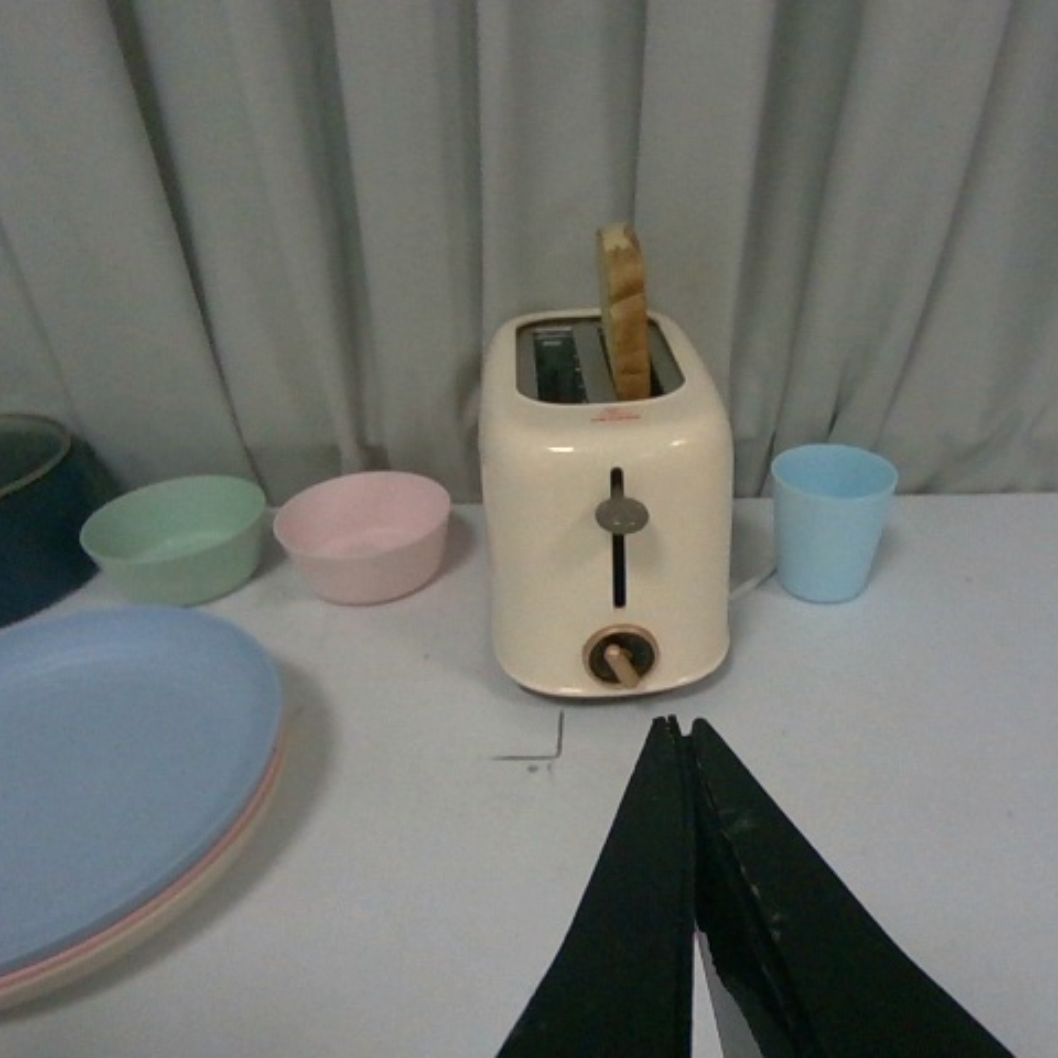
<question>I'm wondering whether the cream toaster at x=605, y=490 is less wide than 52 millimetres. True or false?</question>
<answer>false</answer>
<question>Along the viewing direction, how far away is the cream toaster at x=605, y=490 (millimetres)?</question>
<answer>411</answer>
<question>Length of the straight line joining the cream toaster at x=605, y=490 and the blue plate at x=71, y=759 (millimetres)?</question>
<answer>311</answer>
